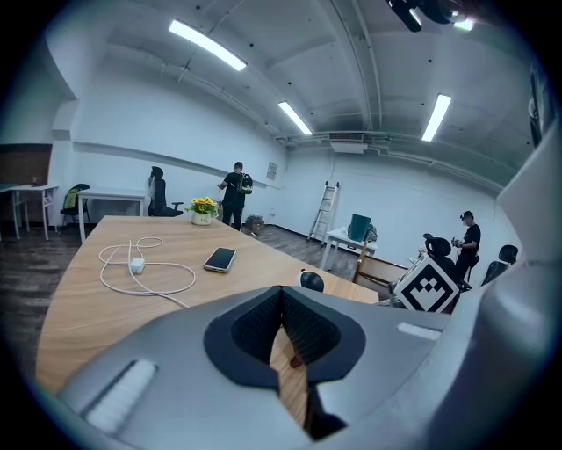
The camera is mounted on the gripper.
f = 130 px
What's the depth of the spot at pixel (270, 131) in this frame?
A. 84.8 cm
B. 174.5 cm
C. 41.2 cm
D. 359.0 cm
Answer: D
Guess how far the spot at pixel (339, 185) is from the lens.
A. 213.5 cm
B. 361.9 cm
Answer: B
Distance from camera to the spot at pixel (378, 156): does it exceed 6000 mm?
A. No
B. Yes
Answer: A
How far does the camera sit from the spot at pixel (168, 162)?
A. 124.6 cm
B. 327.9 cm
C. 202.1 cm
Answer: C
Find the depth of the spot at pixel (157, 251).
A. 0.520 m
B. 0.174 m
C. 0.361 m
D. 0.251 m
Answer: C
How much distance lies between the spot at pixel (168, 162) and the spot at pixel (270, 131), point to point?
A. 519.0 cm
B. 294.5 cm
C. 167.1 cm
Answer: B
